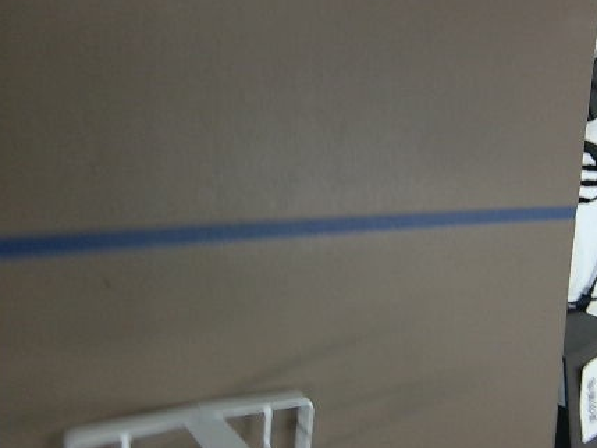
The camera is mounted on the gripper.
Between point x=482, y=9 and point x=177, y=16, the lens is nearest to point x=177, y=16.
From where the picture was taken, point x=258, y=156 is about 35 cm away.
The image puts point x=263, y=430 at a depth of 37 cm.
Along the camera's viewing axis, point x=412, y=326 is 42 cm out.
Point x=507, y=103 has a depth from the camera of 43 cm.
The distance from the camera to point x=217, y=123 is 34 cm.
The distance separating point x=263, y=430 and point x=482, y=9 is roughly 29 cm.
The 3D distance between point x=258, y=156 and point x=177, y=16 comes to 8 cm.
